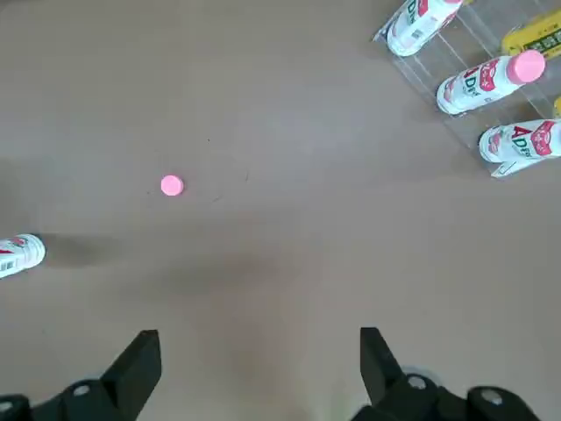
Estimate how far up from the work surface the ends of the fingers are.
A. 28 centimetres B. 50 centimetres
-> B.
